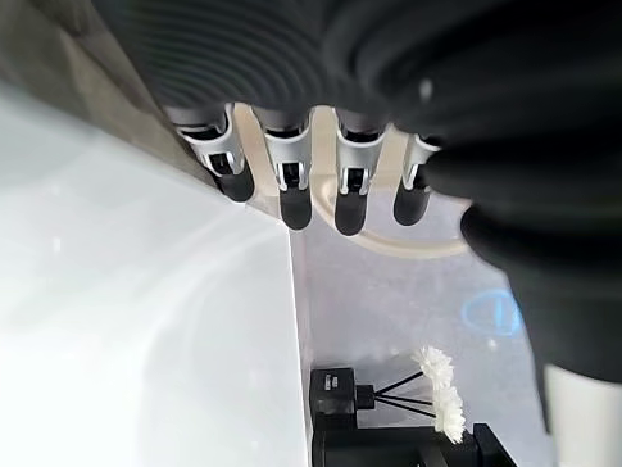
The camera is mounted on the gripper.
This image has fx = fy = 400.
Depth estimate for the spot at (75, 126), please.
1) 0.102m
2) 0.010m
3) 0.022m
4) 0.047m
1
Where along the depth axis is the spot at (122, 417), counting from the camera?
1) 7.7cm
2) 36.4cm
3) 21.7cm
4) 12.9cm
4
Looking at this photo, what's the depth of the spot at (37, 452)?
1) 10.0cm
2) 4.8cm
1
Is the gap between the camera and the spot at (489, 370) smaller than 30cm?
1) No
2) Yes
1
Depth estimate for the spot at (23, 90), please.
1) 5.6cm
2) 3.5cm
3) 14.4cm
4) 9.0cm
4
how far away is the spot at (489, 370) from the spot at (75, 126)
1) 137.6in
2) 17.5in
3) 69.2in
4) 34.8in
2
